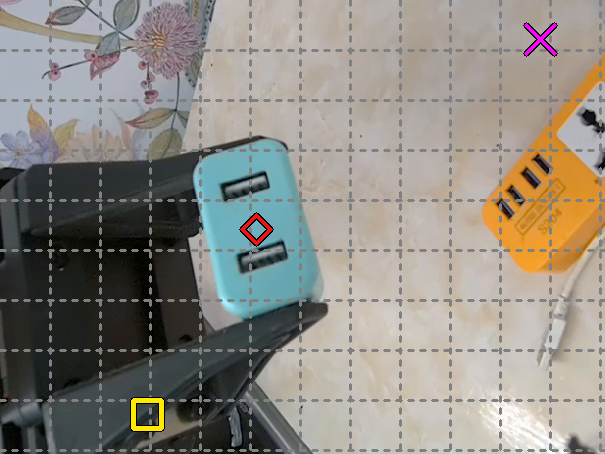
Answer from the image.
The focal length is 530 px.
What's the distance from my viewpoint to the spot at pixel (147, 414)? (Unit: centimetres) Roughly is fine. 14
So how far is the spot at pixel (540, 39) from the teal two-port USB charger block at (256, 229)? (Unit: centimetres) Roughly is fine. 26
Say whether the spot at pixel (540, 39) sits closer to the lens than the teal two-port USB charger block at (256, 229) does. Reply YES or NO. NO
